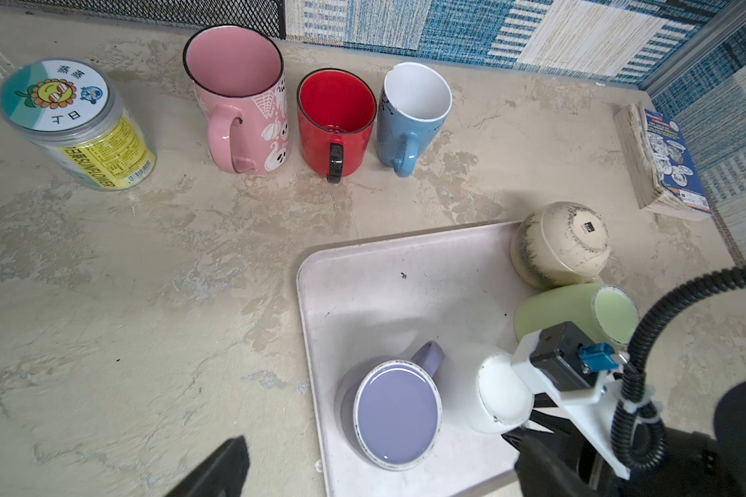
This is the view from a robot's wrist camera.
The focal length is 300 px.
Q: Suppose the robot wants the pink mug seen at column 232, row 59 dead centre in its view. Should it rotate the camera left or right?
A: left
Q: Turning the picture 90 degrees clockwise into portrait, which half would hold the pink mug seen at column 232, row 59, the bottom or top?
A: top
Q: After rotating the image 180 degrees, would the lavender mug seen at column 389, row 399 be shown higher than the red mug seen at column 336, row 100?
A: yes
Q: If a hook dragged the green mug seen at column 595, row 306 horizontally until it reached the nearer side edge of the picture, would it move right or left?
A: right
Q: Flicking between left and right images of a stereo camera here, which would appear to jump more: the red mug seen at column 336, row 100 or the lavender mug seen at column 389, row 399?
A: the lavender mug
Q: If a lamp at the camera lit two equally pale objects, which would get less light, the white mug seen at column 486, row 399 or the red mug seen at column 336, row 100?
A: the red mug
